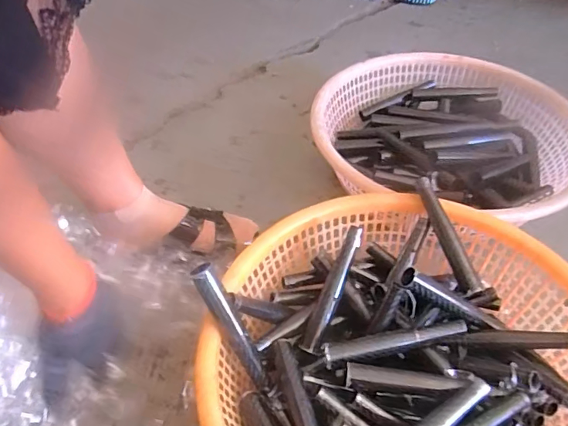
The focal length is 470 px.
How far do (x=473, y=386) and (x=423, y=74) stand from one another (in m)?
0.591

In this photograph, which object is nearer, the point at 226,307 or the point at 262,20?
the point at 226,307

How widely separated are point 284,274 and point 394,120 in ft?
1.231

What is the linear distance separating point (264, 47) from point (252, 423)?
90.5cm

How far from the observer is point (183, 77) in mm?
1038

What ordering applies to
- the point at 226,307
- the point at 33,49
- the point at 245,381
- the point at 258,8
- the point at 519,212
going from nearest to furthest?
the point at 33,49
the point at 226,307
the point at 245,381
the point at 519,212
the point at 258,8

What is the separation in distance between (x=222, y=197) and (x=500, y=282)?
42.8 cm

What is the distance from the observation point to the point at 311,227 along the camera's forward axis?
57.6 centimetres

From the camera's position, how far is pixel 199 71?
1.063 metres

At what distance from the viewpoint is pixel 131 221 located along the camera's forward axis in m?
0.602

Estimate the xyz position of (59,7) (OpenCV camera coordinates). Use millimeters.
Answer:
(-191, -175, 404)

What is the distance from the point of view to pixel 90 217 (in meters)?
0.588

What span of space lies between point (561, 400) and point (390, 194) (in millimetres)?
278

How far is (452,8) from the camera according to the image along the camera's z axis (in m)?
1.257

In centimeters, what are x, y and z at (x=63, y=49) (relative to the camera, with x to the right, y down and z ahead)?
(-19.5, -14.4, 41.8)

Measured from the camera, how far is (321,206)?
0.575m

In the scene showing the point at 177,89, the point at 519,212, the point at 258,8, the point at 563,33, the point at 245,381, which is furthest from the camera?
the point at 258,8

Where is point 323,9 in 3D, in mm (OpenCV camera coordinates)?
(105, -537, 1250)

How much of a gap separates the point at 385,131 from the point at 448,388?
445 millimetres

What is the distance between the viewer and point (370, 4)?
129.1 cm

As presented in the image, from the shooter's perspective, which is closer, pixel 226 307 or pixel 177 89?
pixel 226 307

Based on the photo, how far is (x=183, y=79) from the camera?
3.392ft

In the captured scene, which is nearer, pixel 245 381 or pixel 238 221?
pixel 245 381
